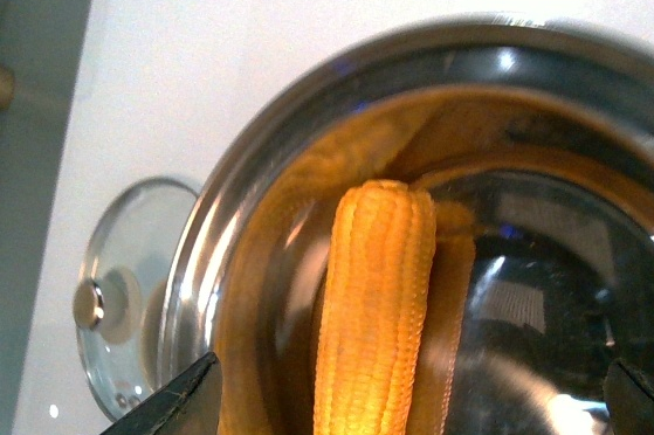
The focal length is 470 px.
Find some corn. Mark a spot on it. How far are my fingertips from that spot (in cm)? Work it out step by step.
Where the fingertips would meet: at (411, 373), depth ≈ 10.0 cm
Corn: at (383, 240), depth ≈ 20.5 cm
Forward = object depth - fingertip depth = 20.5 - 10.0 = 10.5 cm
Right of the fingertips ≈ -0.4 cm
Down from the fingertips ≈ -3.5 cm
Straight-line distance = √(forward² + right² + down²) = √(10.5² + (-0.4)² + (-3.5)²) = 11.1 cm
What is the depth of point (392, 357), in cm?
21.3
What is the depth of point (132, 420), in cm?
7.8
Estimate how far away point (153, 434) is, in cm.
7.5
